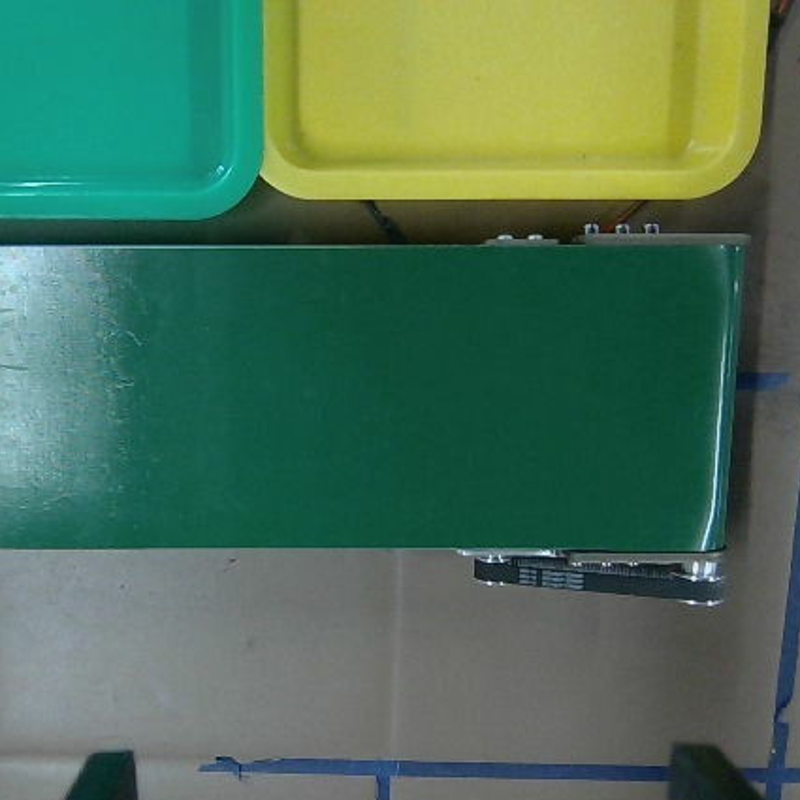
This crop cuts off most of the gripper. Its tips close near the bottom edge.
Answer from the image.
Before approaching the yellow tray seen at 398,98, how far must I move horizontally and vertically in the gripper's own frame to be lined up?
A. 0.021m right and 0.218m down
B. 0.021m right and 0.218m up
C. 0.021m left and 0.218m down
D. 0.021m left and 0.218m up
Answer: B.
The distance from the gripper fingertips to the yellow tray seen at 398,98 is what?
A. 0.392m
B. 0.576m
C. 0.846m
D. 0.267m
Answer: A.
